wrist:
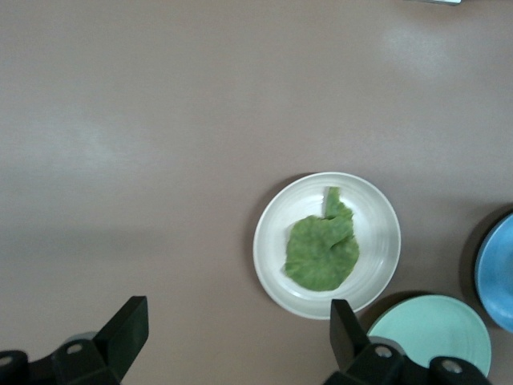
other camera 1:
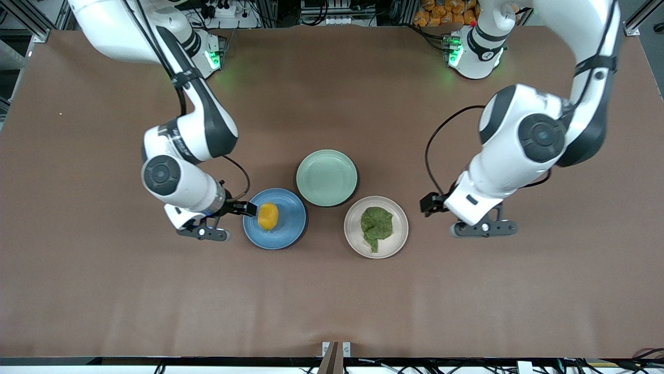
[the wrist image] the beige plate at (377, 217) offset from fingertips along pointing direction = 26 cm.
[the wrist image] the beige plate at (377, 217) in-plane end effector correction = Right: 17 cm / up: 1 cm.
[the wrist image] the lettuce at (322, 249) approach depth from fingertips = 25 cm.
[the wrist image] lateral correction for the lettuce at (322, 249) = Right.
